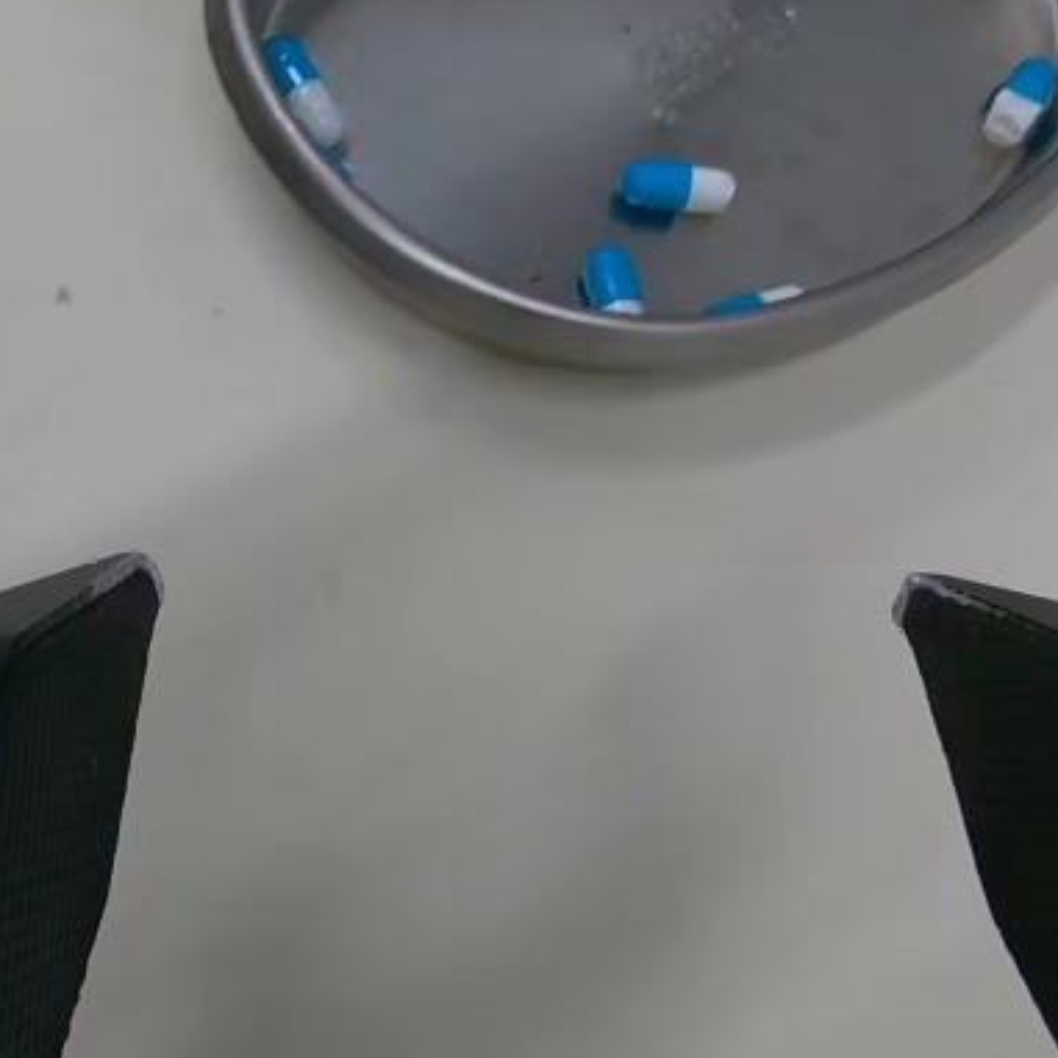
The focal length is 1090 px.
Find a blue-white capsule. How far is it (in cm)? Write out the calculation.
Pixel: (295, 73)
Opposite edges: (275, 37), (334, 147)
Apparent size = √((334 − 275)² + (147 − 37)²) = 125 px
Real size ≈ 2.0 cm
Distance = focal length × real size / apparent size = 1090 × 2.0 / 125 = 17.4 cm
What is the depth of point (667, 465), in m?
0.168
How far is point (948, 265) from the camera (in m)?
0.164
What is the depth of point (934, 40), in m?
0.207
